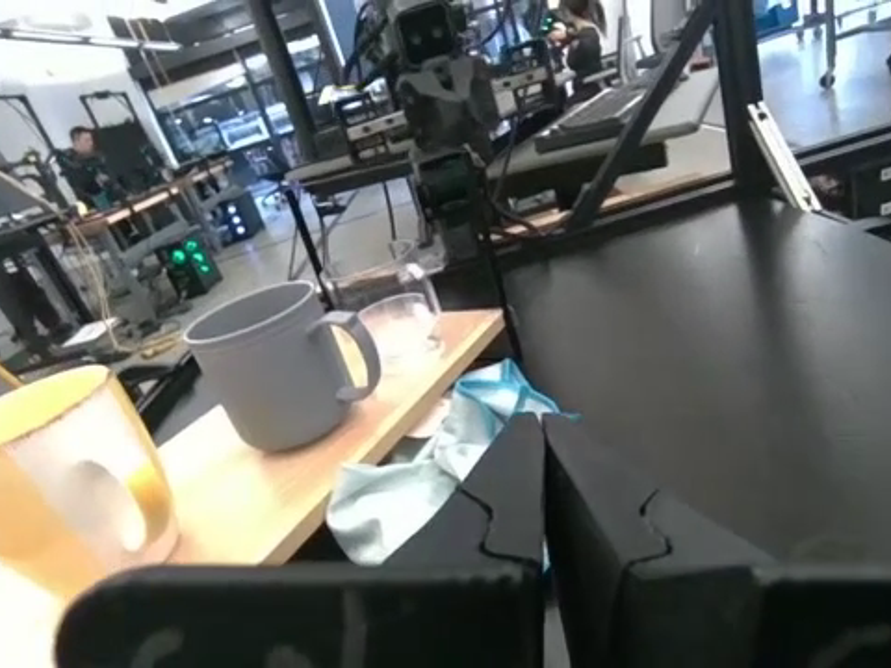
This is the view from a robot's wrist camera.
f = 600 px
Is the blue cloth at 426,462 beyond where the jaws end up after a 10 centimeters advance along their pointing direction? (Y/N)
Y

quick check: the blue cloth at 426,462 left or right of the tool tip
left

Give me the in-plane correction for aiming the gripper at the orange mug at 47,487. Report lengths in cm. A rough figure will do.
21 centimeters left, then 10 centimeters down

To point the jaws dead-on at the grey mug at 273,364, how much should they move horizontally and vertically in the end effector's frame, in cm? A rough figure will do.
14 centimeters left, then 8 centimeters down

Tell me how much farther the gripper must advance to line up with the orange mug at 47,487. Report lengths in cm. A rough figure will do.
about 13 centimeters

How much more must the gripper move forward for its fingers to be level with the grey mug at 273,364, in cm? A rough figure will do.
about 24 centimeters

